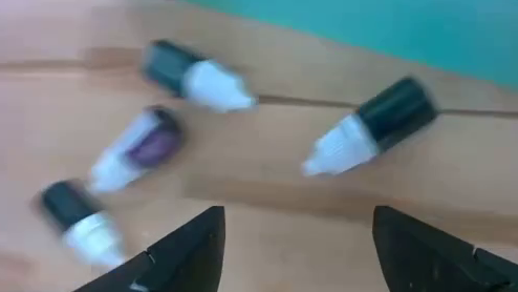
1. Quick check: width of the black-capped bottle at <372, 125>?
1.7 cm
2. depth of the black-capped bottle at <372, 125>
11.8 cm
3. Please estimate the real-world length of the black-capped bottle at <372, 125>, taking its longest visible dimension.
5.2 cm
